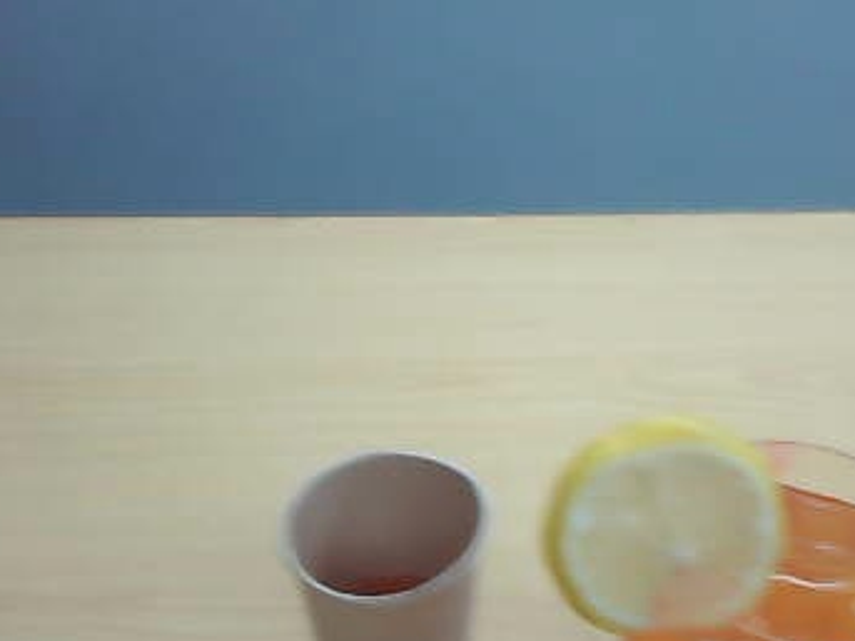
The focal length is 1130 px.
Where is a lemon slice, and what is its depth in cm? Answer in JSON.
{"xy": [661, 532], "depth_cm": 24.2}
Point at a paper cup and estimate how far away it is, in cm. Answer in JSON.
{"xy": [385, 525], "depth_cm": 43.8}
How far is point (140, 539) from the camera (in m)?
0.525
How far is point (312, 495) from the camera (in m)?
0.416
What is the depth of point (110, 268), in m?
0.716
